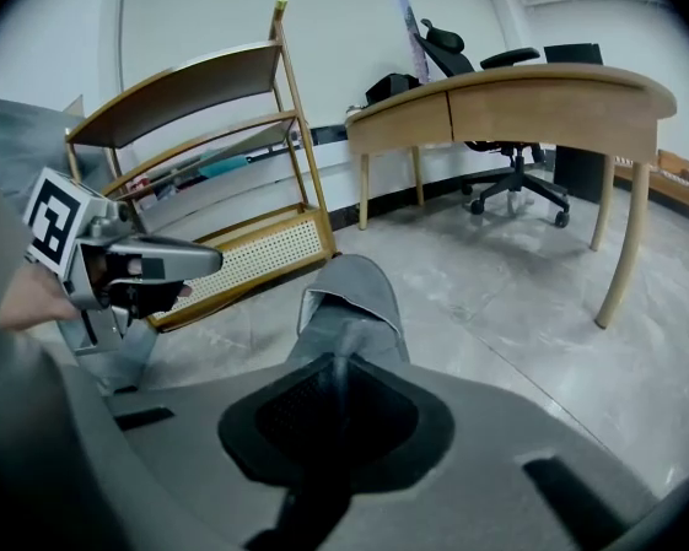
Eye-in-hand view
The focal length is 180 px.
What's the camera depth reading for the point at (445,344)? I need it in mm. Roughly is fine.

The point at (445,344) sits 305 millimeters from the camera.

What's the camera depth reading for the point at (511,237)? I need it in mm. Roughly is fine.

The point at (511,237) sits 528 millimeters from the camera.

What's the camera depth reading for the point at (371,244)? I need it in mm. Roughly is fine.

The point at (371,244) sits 686 millimeters from the camera.

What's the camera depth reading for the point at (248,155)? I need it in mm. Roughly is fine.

The point at (248,155) sits 666 millimeters from the camera.

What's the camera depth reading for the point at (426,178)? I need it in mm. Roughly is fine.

The point at (426,178) sits 960 millimeters from the camera.

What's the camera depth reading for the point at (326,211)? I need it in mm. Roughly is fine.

The point at (326,211) sits 525 millimeters from the camera.

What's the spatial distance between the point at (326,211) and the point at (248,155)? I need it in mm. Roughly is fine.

The vector from the point at (326,211) to the point at (248,155) has a length of 526 millimeters.

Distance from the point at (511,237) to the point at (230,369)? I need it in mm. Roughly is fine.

The point at (230,369) and the point at (511,237) are 938 millimeters apart.

